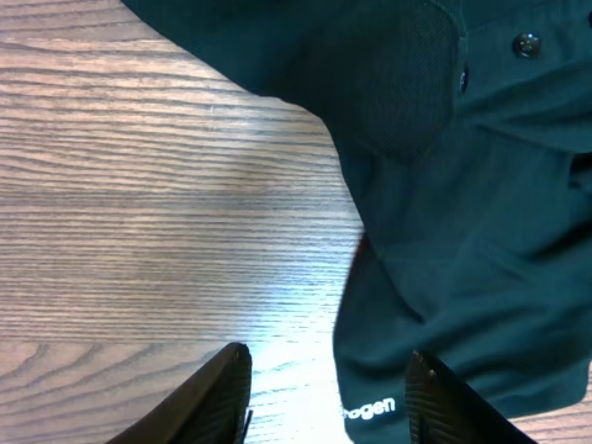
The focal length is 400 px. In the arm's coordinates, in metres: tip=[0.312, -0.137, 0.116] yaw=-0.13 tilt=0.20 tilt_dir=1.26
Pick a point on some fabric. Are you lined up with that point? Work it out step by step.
Fabric: pixel (534, 165)
Spot straight below the gripper: (321, 225)
Error right in the picture ≈ 0.104 m
Error up in the picture ≈ 0.035 m
Picture right, in the arm's axes = (cos(yaw), sin(yaw)) = (cos(-0.13), sin(-0.13)) = (0.992, -0.130)
Picture up, in the arm's axes = (-sin(yaw), cos(yaw)) = (0.130, 0.992)
Move = error right × picture right + error up × picture up = 0.104 × (0.992, -0.130) + 0.035 × (0.130, 0.992) = (0.108, 0.021) m
Goal = tip + move = (0.312, -0.137) + (0.108, 0.021) = (0.420, -0.116) m
Distance to move = √(0.108² + 0.021²) = 0.110 m
Lined up (within 0.02 m)? 0.110 ≥ 0.02, so no
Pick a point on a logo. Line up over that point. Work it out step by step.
Logo: pixel (384, 406)
Spot straight below the gripper: (321, 225)
Error right in the picture ≈ 0.037 m
Error up in the picture ≈ -0.109 m
Picture right, in the arm's axes = (cos(yaw), sin(yaw)) = (cos(-0.13), sin(-0.13)) = (0.992, -0.130)
Picture up, in the arm's axes = (-sin(yaw), cos(yaw)) = (0.130, 0.992)
Move = error right × picture right + error up × picture up = 0.037 × (0.992, -0.130) + (-0.109) × (0.130, 0.992) = (0.023, -0.113) m
Goal = tip + move = (0.312, -0.137) + (0.023, -0.113) = (0.335, -0.250) m
Distance to move = √(0.023² + (-0.113)²) = 0.115 m
Lined up already (within 0.02 m)? 0.115 ≥ 0.02, so no
